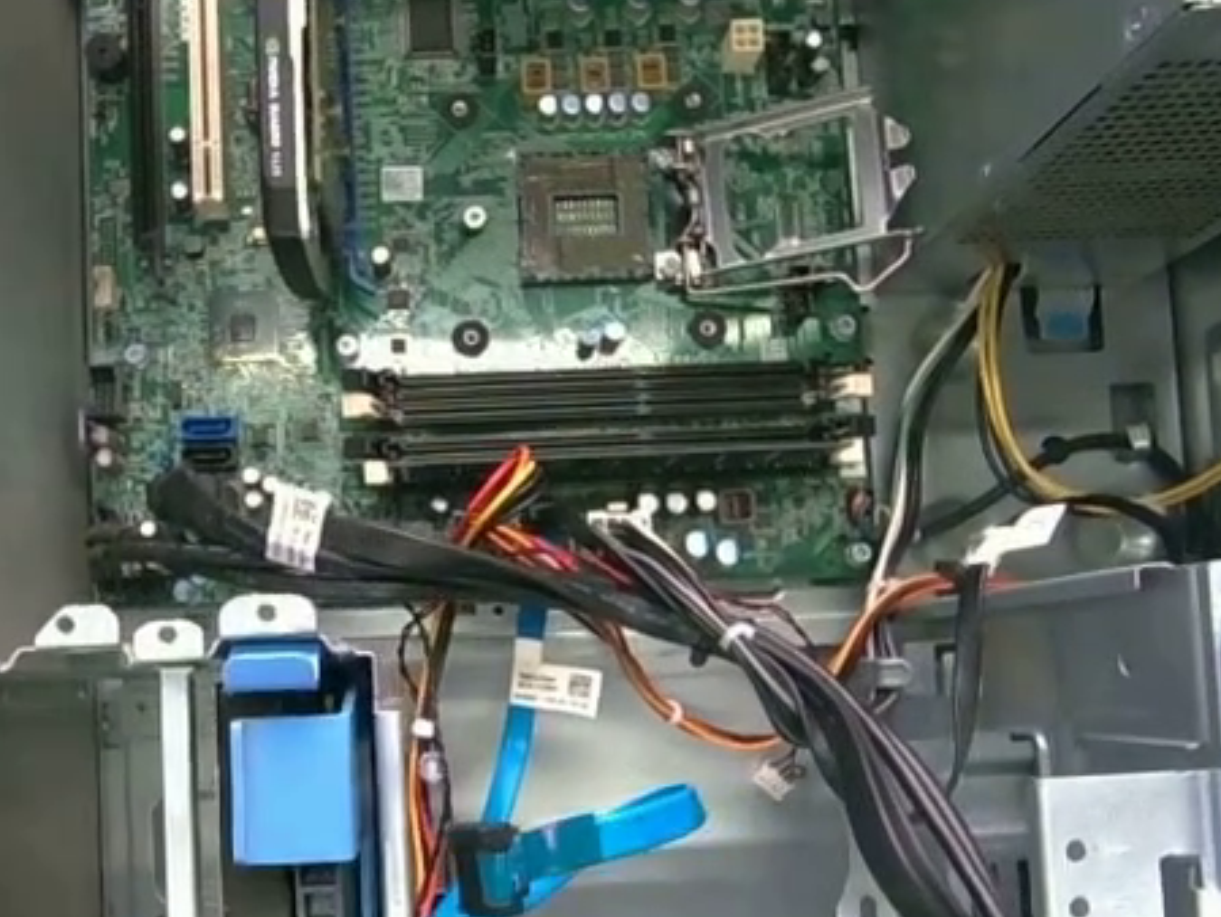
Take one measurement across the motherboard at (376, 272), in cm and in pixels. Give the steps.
Real span ≈ 24.0 cm
Edge pixels: (90, 272), (872, 272)
Apparent span = 872 − 90 = 782 px
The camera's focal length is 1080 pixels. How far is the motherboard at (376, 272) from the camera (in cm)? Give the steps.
Distance = focal length × real span / apparent span = 1080 × 24.0 / 782 = 33.1 cm
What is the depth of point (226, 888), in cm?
19.5
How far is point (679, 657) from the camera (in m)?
0.346
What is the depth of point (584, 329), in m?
0.338
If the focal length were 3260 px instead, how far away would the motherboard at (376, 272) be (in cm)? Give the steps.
Distance = focal length × real span / apparent span = 3260 × 24.0 / 782 = 100.1 cm
